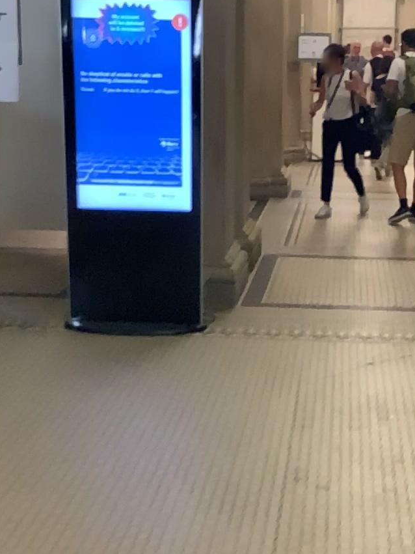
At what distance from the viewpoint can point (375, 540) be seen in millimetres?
3155

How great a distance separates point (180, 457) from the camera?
3.80m

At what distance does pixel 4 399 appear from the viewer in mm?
4394

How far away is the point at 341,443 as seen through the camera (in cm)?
391
